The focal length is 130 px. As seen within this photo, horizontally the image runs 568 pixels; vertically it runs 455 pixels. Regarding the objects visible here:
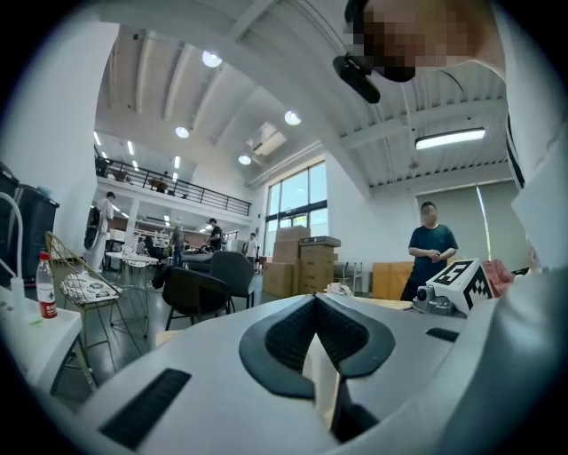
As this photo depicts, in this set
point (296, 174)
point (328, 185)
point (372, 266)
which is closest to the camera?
point (372, 266)

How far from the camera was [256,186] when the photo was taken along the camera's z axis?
6426 millimetres

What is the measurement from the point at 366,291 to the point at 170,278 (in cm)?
359.6

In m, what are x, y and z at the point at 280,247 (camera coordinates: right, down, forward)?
(-0.153, 0.476, 3.091)

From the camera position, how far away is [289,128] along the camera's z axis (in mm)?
4210

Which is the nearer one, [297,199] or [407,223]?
[407,223]

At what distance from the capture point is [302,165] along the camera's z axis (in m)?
4.994

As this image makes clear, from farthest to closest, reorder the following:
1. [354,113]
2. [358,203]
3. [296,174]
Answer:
[296,174]
[358,203]
[354,113]

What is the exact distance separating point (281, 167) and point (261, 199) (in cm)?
169.0

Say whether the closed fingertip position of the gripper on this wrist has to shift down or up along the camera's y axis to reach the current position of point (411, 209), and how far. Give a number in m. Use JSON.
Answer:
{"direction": "up", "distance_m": 0.469}

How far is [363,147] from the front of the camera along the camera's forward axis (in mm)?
1859

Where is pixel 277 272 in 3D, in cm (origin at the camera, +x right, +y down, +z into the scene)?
(-18.6, 91.3, 261.3)

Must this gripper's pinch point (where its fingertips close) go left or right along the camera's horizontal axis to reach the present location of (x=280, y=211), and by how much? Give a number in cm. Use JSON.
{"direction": "left", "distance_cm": 28.5}

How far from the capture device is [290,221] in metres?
5.164

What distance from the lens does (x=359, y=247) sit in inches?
123.73

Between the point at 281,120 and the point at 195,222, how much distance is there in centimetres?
571.5

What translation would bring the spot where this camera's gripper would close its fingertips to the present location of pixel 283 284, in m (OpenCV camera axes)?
(-0.067, 1.063, 2.358)

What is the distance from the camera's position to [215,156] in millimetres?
5548

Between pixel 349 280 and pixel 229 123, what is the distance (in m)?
6.432

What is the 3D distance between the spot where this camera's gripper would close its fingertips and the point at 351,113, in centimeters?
213.7

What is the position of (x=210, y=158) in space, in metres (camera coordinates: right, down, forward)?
(-3.570, -3.228, 5.432)

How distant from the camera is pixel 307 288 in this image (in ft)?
8.183

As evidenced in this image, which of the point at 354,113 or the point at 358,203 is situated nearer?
the point at 354,113

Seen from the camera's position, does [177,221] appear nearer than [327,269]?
No

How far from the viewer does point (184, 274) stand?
2.244 ft

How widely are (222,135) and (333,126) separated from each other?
5154 mm

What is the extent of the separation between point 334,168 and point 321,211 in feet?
4.916
